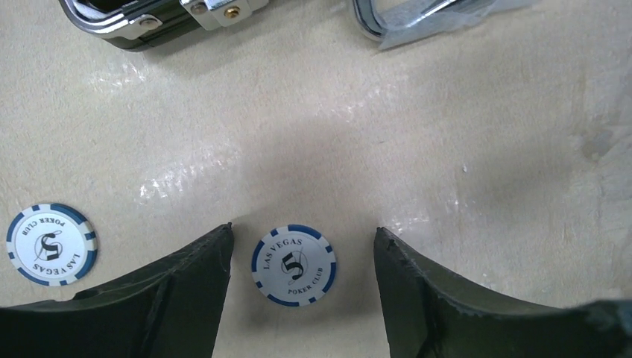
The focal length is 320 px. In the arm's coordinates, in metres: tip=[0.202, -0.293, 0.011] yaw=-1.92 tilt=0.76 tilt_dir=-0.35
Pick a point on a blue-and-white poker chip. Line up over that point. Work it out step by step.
Blue-and-white poker chip: pixel (51, 236)
Going straight down, the gripper lands at: (303, 233)
Offset right in the picture ≈ -0.117 m
Offset up in the picture ≈ -0.002 m
Picture right, in the arm's axes = (cos(yaw), sin(yaw)) = (cos(-1.92), sin(-1.92)) = (-0.342, -0.940)
Picture up, in the arm's axes = (-sin(yaw), cos(yaw)) = (0.940, -0.342)
Move = offset right * picture right + offset up * picture up = -0.117 * (-0.342, -0.940) + (-0.002) * (0.940, -0.342) = (0.038, 0.111) m
Goal = tip + move = (0.202, -0.293) + (0.038, 0.111) = (0.240, -0.182) m
Distance to move = sqrt(0.038^2 + 0.111^2) = 0.117 m
Lined up before the move (within 0.02 m)? 0.117 >= 0.02, so no
